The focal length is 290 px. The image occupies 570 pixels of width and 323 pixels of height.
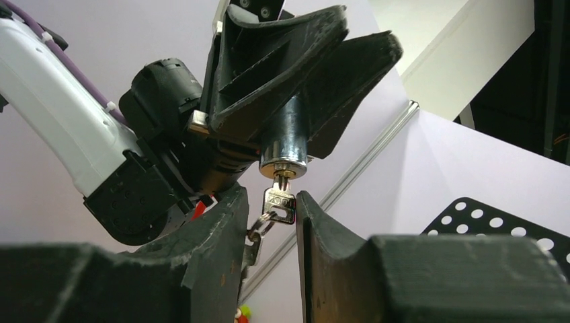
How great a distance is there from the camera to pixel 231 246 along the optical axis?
113 mm

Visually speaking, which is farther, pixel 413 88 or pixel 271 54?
pixel 413 88

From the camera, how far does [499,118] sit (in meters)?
2.674

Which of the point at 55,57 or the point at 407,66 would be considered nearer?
the point at 55,57

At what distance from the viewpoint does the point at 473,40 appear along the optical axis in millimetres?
1443

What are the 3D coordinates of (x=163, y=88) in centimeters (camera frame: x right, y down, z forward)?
(-9.9, -5.9, 23.9)

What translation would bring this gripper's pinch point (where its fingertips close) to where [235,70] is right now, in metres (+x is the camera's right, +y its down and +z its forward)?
(-0.021, -0.069, 0.016)

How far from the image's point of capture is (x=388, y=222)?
2.795 feet

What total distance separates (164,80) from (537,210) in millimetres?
836

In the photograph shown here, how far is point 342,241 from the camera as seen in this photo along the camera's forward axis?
8.0cm

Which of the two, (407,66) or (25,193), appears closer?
(25,193)

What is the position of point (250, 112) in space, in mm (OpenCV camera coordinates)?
(-15, -22, 133)

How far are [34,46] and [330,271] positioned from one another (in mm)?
325

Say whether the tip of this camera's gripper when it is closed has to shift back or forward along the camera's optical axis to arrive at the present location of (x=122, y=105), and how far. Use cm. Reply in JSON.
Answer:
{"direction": "forward", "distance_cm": 10.0}

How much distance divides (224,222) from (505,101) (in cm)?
315.1

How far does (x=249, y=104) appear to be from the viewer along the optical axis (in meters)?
0.129

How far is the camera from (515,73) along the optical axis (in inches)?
89.04

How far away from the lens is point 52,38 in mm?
283

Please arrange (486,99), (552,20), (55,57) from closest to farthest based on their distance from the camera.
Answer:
(55,57) → (552,20) → (486,99)

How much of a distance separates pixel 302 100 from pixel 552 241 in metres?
0.535

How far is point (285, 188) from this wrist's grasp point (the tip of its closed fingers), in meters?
0.012

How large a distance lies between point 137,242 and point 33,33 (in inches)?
8.76

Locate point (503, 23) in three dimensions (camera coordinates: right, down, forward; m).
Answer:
(1.168, -0.718, 1.503)

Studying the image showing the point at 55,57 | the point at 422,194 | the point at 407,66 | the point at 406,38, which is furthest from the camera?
the point at 406,38

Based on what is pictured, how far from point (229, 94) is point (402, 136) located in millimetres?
935

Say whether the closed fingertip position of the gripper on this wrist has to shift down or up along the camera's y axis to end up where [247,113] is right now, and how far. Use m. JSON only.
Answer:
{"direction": "up", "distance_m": 0.039}

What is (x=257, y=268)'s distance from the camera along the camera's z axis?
98.0cm
